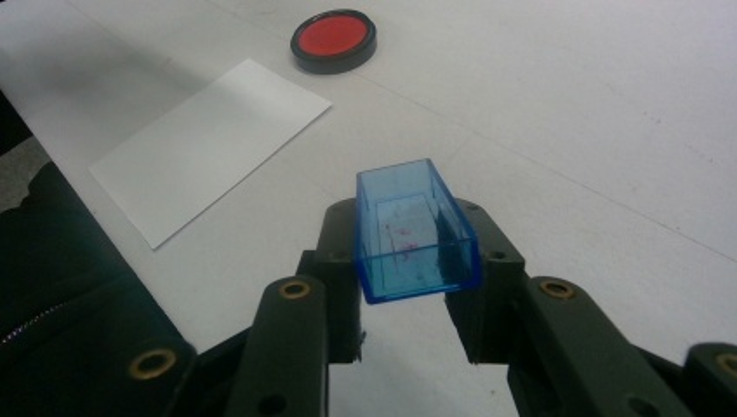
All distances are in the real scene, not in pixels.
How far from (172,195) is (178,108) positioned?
0.087m

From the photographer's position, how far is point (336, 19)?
0.311 meters

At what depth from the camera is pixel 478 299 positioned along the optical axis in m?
0.076

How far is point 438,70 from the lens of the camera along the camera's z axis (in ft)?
0.912

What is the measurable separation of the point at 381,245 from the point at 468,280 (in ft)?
0.064

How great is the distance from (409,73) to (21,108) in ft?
1.068

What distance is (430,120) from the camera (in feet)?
0.819

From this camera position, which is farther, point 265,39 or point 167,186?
point 265,39

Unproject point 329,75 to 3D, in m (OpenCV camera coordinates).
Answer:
(-0.030, -0.102, 0.291)

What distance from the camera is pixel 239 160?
25.1cm

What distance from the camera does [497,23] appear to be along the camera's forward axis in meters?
0.302

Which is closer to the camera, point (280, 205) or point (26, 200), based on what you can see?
point (280, 205)

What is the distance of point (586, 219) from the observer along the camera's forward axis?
196 millimetres

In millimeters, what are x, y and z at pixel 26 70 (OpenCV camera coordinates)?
(-317, -128, 349)

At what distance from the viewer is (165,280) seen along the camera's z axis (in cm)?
20.8

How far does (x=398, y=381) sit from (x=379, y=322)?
27 mm

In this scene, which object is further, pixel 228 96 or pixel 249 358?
pixel 228 96

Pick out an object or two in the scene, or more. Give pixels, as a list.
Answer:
- clear blue cap [414,230]
